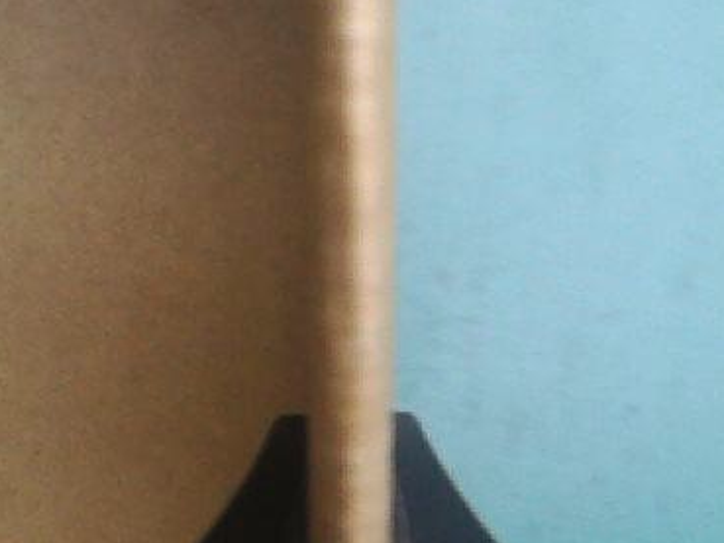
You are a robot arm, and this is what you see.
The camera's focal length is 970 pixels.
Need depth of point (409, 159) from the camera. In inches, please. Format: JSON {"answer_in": 10.6}
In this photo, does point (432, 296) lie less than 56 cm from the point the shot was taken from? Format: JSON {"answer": true}
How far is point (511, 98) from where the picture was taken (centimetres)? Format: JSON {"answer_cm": 27.2}
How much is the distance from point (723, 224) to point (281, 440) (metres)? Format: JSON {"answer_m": 0.210}
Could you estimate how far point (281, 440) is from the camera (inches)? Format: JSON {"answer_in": 4.3}
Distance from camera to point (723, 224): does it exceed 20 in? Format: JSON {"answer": false}
